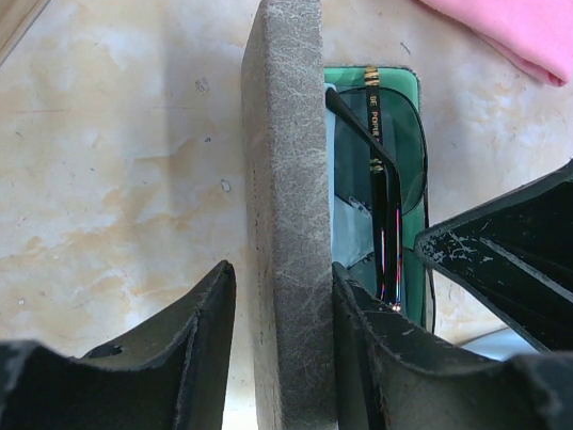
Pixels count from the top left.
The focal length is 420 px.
<question>how far is the surface at <189, 264> from the upright grey lid at pixel <288, 176> in real life
[centimeters] No need to be exact. Leave out the unit.</question>
<answer>10</answer>
<question>Which is more close to camera, the surface at <551, 229> or the sunglasses at pixel <384, 208>?</question>
<answer>surface at <551, 229></answer>
<question>Of the surface at <49, 100> and the upright grey lid at pixel <288, 176>, which lies nearer to the camera?</question>
<answer>upright grey lid at pixel <288, 176></answer>
<question>Relative to the camera, is the surface at <503, 154> farther off than the surface at <520, 421>? Return a boolean.</question>
<answer>True</answer>
<question>How much more remote from the camera is the surface at <247, 30> than the surface at <523, 235> in centimeters? No need to be exact. Leave out the unit.</question>
<answer>5</answer>
<question>How far would I have to move to get from the sunglasses at pixel <384, 208> to the surface at <520, 421> in a straight line in centimeters? No need to be exact. Leave out the unit.</question>
<answer>15</answer>
<question>what is distance of the surface at <189, 264> to the camera
[centimeters] No need to be exact. Leave out the unit.</question>
<answer>19</answer>
<question>what is distance between the surface at <247, 30> and the surface at <49, 100>
[centimeters] No need to be exact. Leave out the unit.</question>
<answer>9</answer>
